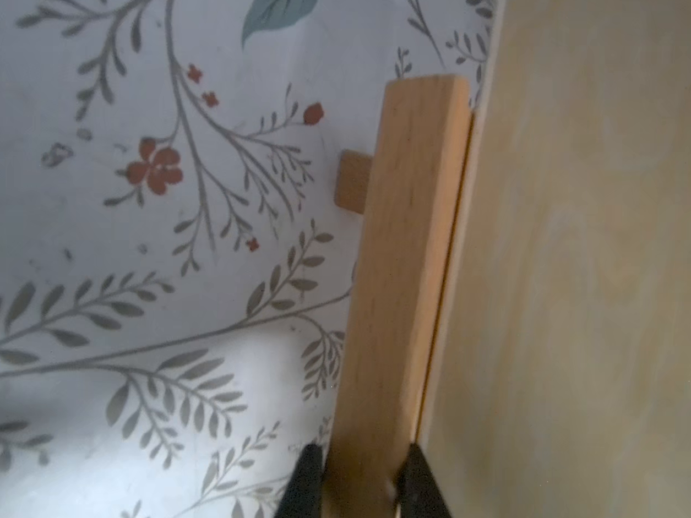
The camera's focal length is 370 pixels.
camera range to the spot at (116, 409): 0.099 m.
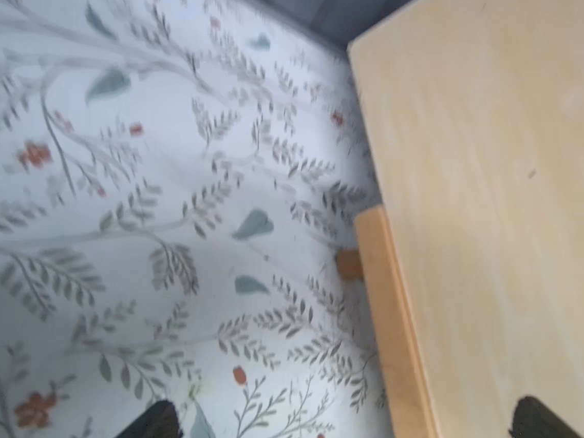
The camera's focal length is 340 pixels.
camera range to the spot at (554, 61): 0.174 m.
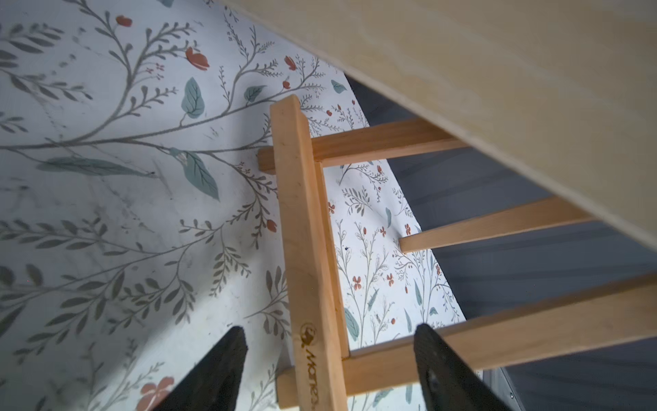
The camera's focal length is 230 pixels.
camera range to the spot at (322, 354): 0.115 m.
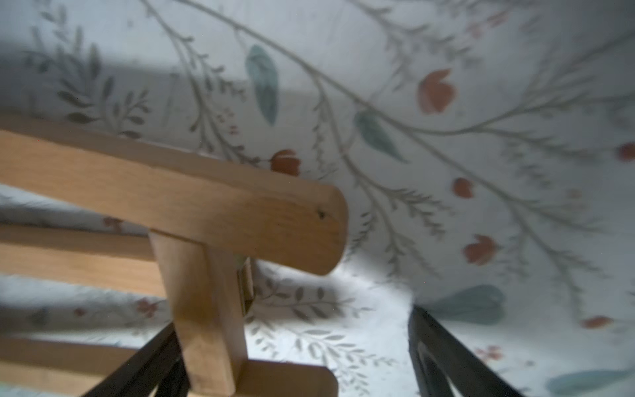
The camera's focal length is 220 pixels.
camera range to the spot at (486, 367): 0.063 m.
